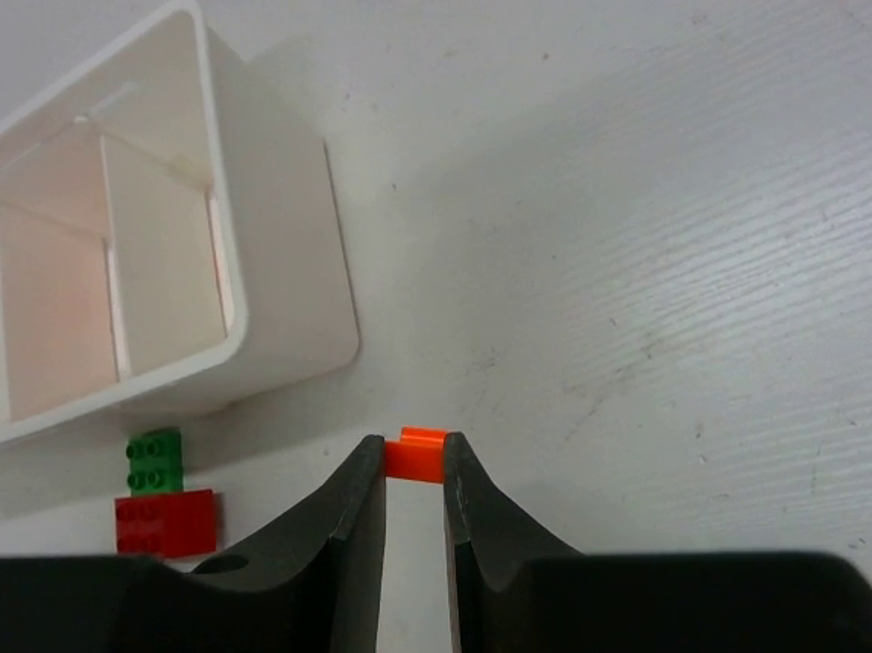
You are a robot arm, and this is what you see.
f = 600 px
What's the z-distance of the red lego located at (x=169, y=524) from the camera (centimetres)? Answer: 29.5 cm.
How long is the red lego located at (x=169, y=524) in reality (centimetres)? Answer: 5.3 cm.
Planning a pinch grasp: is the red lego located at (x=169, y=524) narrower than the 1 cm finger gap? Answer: No.
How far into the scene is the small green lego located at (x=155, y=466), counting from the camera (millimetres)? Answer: 326 mm.
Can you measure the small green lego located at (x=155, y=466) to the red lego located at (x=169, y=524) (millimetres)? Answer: 44 mm.
